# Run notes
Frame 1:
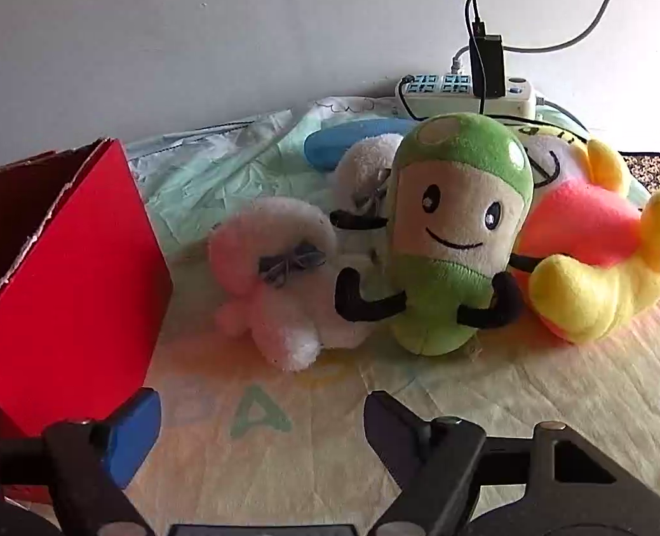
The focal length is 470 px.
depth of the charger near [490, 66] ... 46.3 cm
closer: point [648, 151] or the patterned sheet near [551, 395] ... The patterned sheet near [551, 395]
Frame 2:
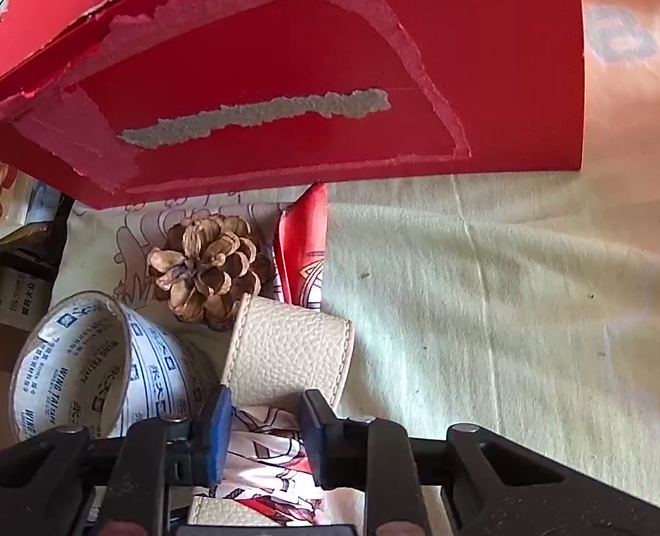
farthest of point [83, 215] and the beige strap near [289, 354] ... Point [83, 215]
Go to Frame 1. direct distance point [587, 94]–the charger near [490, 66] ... 26.9 cm
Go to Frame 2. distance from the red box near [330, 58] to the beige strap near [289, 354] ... 9.1 cm
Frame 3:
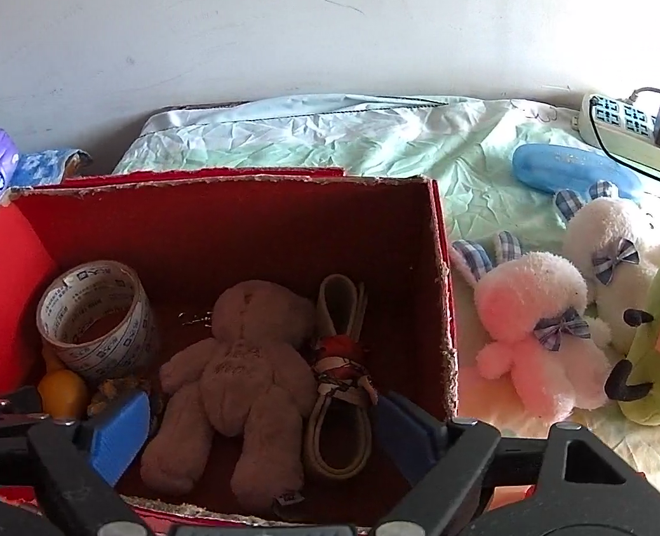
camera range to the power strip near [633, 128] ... 47.3 cm
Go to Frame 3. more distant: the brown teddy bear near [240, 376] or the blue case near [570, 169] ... The blue case
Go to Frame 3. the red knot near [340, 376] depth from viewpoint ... 27.1 cm
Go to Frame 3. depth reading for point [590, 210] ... 34.3 cm
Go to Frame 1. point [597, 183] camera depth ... 27.6 cm
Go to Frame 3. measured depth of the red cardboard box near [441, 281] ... 21.1 cm
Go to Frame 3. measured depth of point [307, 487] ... 25.8 cm
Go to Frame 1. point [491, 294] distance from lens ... 23.3 cm
